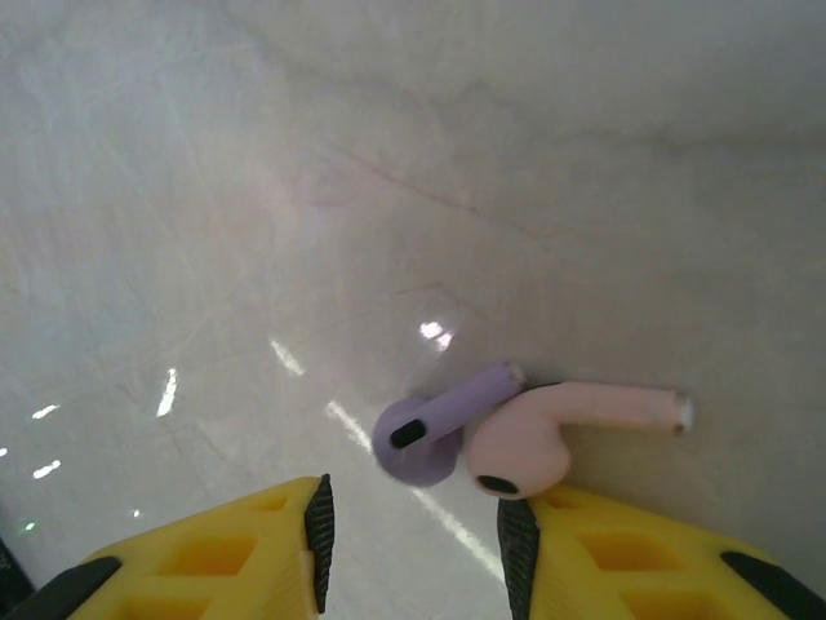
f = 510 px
Which horizontal side of the pink earbud at (555, 433) does the robot's hand occupy in the photo?
Left
Considering only vertical motion in the image, which direction moves the gripper toward the pink earbud at (555, 433)?
Up
